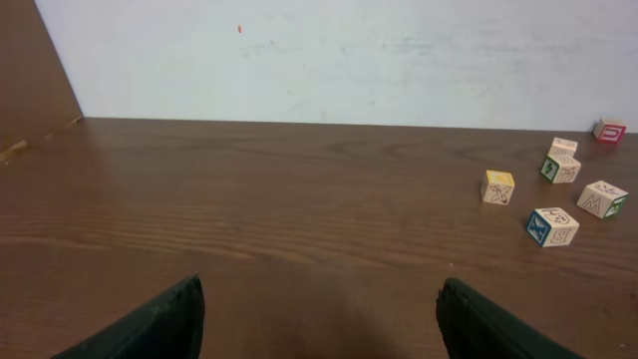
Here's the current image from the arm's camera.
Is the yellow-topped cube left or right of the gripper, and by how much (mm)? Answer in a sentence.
The side offset from the fingertips to the yellow-topped cube works out to 212mm to the right.

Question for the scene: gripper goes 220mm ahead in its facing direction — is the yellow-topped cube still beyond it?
yep

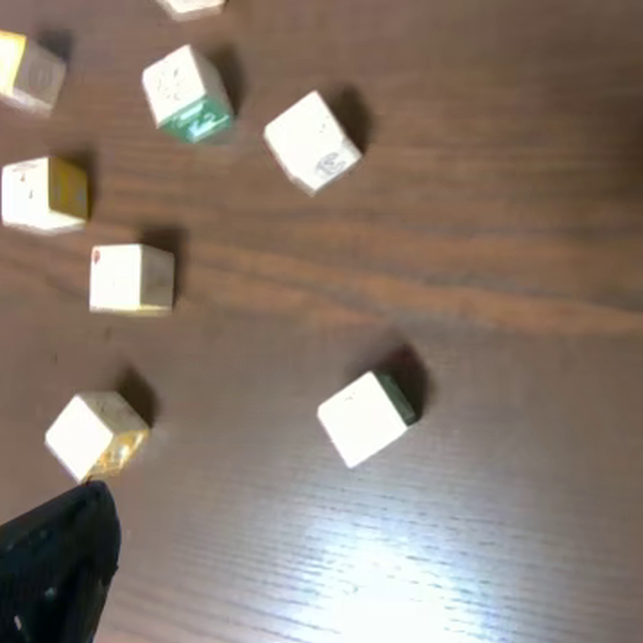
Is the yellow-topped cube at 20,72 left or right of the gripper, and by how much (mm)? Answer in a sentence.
The side offset from the fingertips to the yellow-topped cube at 20,72 works out to 209mm to the left.

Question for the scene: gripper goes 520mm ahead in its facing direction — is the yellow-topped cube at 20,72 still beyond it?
nope

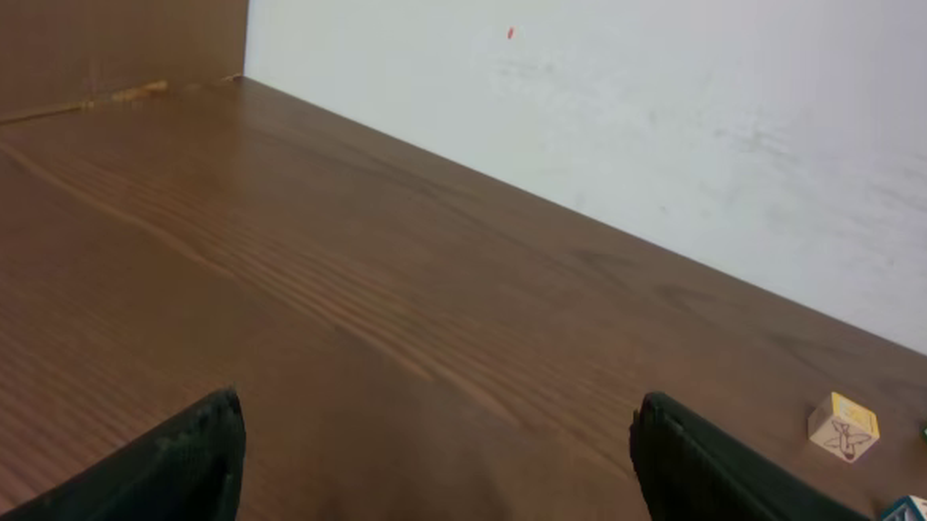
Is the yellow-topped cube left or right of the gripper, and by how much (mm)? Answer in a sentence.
The side offset from the fingertips to the yellow-topped cube works out to 285mm to the right.

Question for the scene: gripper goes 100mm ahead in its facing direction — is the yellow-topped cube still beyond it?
yep

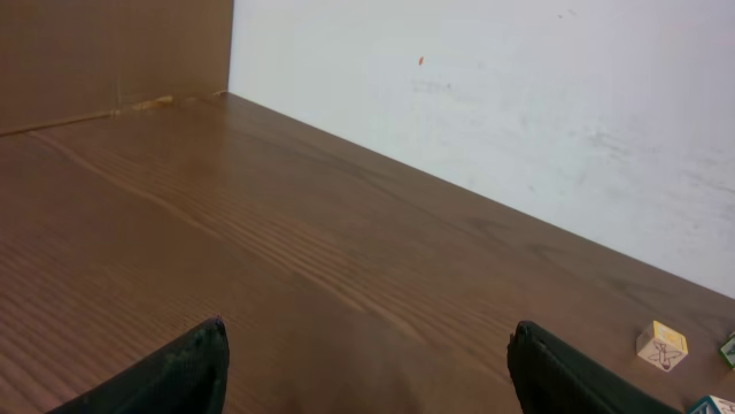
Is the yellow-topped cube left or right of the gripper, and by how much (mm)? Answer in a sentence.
The side offset from the fingertips to the yellow-topped cube works out to 284mm to the right.

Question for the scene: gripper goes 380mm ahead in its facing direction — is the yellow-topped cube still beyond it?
nope

